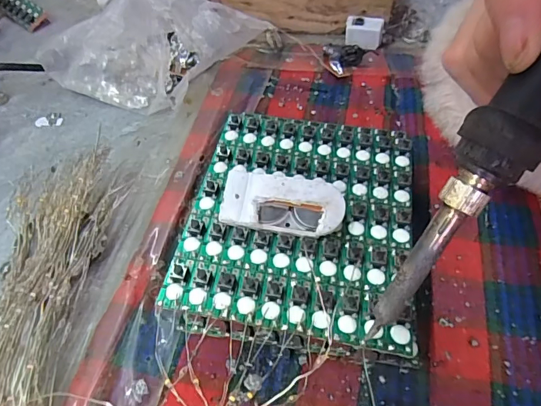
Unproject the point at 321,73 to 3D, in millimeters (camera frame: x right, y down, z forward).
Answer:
(36, -91, 297)

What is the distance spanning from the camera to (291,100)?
281mm

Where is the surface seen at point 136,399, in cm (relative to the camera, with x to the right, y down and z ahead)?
(-5.2, 7.7, 16.5)

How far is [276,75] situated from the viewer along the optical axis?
29.7 cm

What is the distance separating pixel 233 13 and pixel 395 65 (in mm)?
120

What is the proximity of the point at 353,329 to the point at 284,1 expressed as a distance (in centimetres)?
25.7

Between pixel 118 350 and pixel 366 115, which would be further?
pixel 366 115

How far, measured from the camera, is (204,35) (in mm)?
265

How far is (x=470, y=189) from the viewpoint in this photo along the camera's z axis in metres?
0.124

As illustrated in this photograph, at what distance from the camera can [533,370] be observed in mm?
171

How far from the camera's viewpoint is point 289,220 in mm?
179

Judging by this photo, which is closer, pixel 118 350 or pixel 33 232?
pixel 118 350

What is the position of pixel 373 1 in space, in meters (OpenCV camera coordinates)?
(0.075, -0.147, 0.308)

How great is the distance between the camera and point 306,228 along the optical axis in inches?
6.89

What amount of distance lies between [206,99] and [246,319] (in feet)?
0.562

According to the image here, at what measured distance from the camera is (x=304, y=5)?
0.318 m

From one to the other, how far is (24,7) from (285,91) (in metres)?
0.239

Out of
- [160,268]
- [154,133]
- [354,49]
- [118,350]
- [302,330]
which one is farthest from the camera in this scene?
[354,49]

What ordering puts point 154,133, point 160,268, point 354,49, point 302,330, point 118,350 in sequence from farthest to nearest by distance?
point 354,49
point 154,133
point 160,268
point 118,350
point 302,330

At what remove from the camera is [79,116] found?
0.278 meters

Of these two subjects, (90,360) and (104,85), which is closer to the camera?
(90,360)

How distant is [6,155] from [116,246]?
10.5cm

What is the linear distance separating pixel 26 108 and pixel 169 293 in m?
0.199
